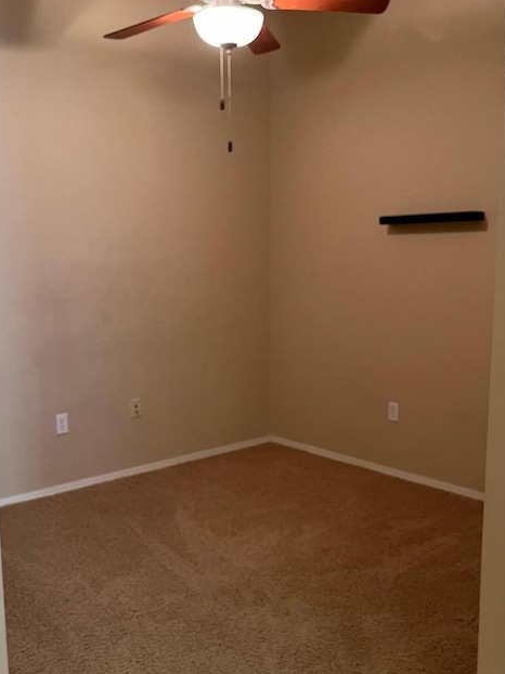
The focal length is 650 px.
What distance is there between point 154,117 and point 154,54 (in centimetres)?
34

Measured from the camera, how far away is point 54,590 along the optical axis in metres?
2.44

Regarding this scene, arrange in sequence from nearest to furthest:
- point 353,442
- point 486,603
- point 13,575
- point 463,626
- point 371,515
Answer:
point 486,603
point 463,626
point 13,575
point 371,515
point 353,442

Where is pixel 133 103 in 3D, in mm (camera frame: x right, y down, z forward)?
(-658, -1292, 3688)

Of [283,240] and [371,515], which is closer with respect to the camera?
[371,515]

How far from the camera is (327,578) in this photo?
252 cm

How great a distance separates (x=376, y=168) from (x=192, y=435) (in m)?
1.94

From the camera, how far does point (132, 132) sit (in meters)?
3.70

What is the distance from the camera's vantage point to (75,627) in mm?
2183

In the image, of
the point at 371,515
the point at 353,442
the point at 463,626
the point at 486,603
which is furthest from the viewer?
the point at 353,442

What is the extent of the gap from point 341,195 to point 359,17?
3.15ft

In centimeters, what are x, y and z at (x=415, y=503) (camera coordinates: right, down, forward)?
(84, 85, 332)

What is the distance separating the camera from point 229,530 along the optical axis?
9.81ft

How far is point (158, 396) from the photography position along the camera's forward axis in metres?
3.92

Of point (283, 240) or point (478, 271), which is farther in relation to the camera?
point (283, 240)

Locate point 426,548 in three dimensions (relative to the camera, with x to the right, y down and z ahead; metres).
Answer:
(0.75, 0.91, 2.77)

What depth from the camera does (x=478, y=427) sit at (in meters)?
3.37

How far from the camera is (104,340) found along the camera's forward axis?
12.1ft

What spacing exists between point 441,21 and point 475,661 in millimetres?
2961

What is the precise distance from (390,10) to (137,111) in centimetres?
148

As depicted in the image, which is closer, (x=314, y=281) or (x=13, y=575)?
(x=13, y=575)

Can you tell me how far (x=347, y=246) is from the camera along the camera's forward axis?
393 cm

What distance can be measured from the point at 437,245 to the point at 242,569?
1.97 metres
